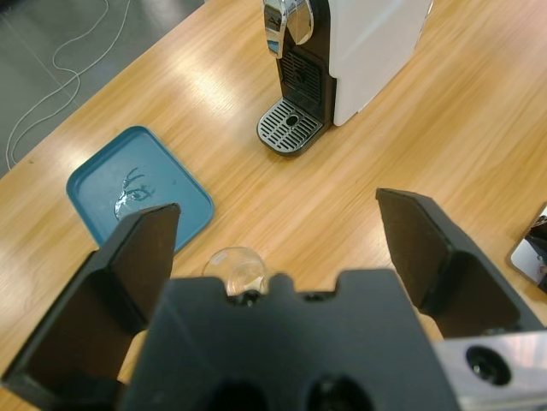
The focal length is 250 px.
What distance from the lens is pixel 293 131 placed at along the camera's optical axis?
1.214 ft

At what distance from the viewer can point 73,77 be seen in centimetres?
166.9

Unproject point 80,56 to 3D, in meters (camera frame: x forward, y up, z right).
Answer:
(1.725, 1.149, -1.383)

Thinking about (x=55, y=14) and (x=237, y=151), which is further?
(x=55, y=14)

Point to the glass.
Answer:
(240,268)

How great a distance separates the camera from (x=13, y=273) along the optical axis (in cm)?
39.3

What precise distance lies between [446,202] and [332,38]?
0.243 meters

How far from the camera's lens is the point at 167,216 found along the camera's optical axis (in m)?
0.107

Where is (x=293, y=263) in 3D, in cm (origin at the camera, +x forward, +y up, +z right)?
(33.9, -5.5, 1.9)

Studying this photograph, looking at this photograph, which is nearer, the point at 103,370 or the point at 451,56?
the point at 103,370

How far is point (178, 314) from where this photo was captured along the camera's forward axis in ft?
0.168

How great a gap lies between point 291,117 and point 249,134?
0.076 meters

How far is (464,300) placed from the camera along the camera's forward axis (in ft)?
0.238

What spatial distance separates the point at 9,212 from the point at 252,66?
1.633ft

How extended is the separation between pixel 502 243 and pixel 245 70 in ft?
1.533

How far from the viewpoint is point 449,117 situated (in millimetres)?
368

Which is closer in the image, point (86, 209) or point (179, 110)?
point (86, 209)

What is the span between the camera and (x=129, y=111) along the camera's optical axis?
1.506 feet
